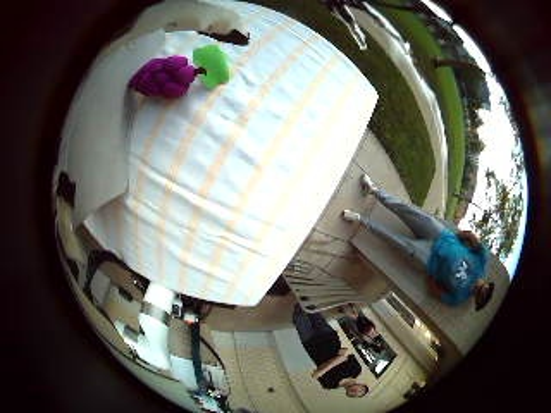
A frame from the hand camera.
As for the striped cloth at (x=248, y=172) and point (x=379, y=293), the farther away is point (x=379, y=293).
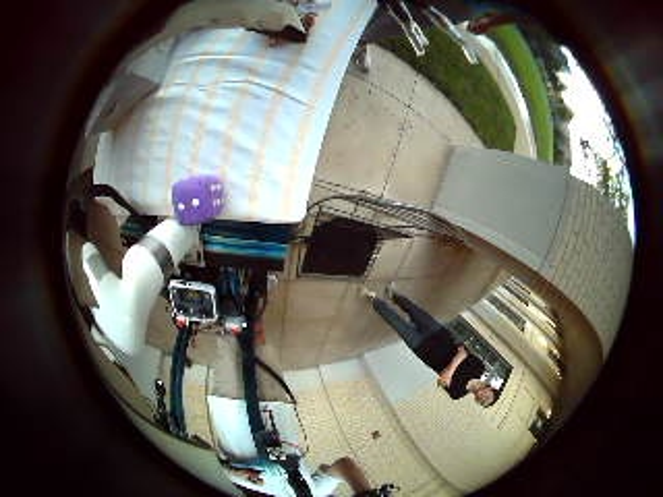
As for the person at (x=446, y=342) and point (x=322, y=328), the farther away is point (x=322, y=328).
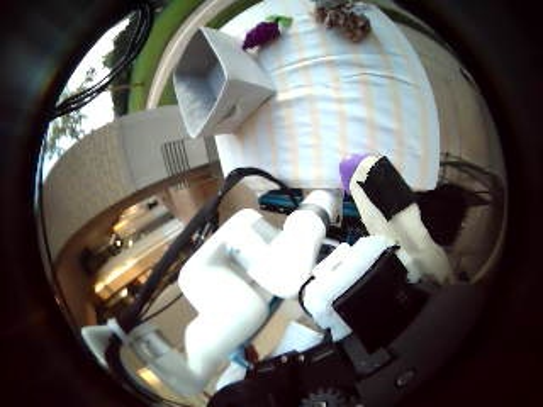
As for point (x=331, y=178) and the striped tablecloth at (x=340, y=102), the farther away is point (x=331, y=178).
